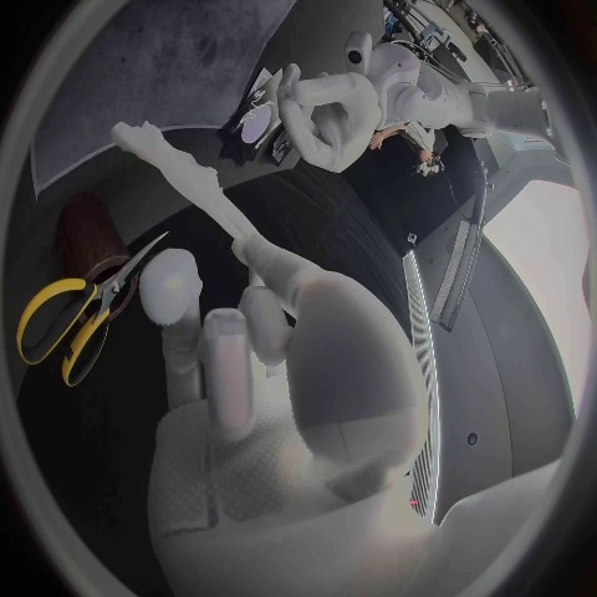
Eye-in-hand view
Input: Compute the norm of the vector from the point at (263,142) to the point at (422,195).
A) 268.6 cm
B) 30.5 cm
C) 130.1 cm
D) 63.0 cm
Output: A) 268.6 cm
Input: Distance between the point at (164,204) and the point at (173,204) please
A) 4.0 cm
B) 2.3 cm
Output: B) 2.3 cm
Input: Measured from the camera, is the point at (164,204) farther than the point at (422,195)?
A) Yes
B) No
Output: B) No
Input: Which is at a greater distance from the camera, the point at (263,142) or the point at (173,204)?
A) the point at (173,204)
B) the point at (263,142)
Output: B) the point at (263,142)
Input: So how far away from us is the point at (440,311) in this picture?
A) 192.6 cm
B) 50.2 cm
C) 78.6 cm
D) 123.0 cm
Output: B) 50.2 cm
Input: What's farther from the viewpoint: the point at (214,147) or the point at (224,163)?
A) the point at (224,163)
B) the point at (214,147)
Output: A) the point at (224,163)
